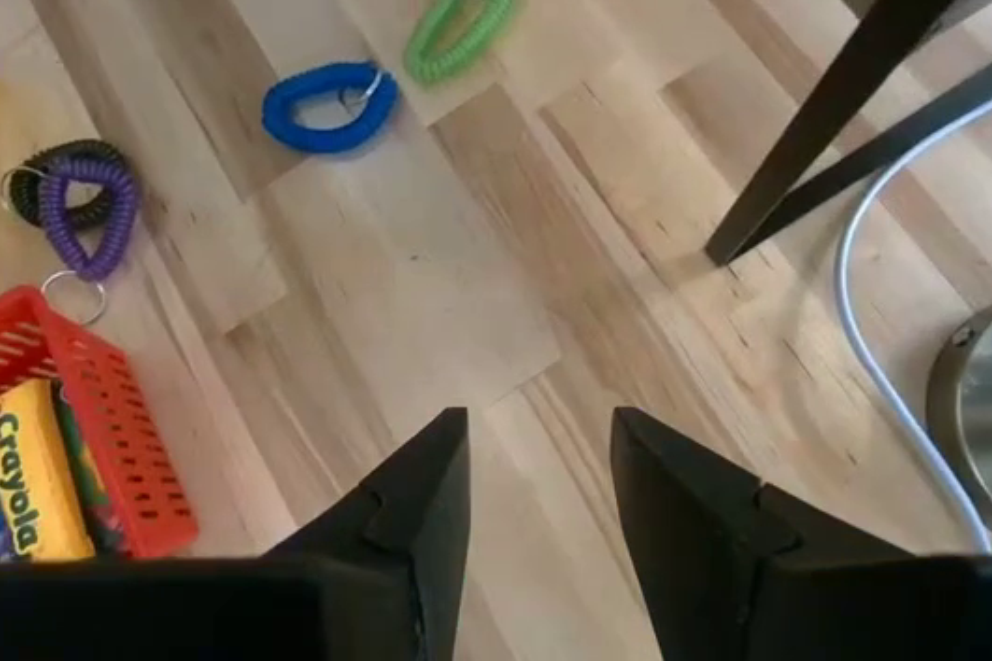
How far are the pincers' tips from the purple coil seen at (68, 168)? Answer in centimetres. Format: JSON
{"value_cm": 26.5}
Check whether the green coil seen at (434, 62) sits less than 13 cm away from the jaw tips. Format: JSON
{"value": false}
